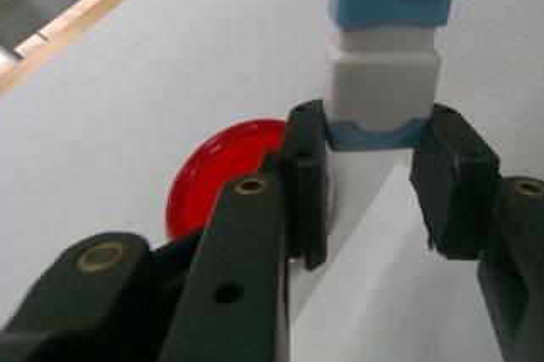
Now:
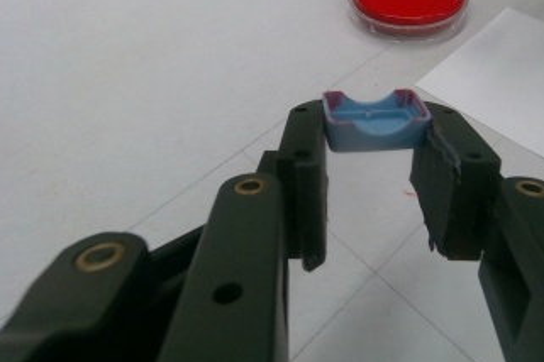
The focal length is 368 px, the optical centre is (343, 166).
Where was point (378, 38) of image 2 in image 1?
hidden
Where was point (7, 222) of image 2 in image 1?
out of view
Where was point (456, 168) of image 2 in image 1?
on the gripper
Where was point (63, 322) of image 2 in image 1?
on the gripper
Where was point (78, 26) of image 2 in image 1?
out of view
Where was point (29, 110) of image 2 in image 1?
out of view
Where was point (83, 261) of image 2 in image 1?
on the gripper
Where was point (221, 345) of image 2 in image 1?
on the gripper
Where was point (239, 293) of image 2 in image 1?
on the gripper
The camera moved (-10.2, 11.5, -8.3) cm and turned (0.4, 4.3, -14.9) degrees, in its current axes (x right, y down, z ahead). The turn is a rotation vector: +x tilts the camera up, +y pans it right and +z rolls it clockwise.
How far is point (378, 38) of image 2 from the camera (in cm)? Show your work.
In image 1: hidden, so can't triangulate
Depth by eye ≈ 23.7 cm
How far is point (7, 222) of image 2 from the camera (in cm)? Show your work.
In image 1: out of view, so can't triangulate
Depth by eye ≈ 16.5 cm
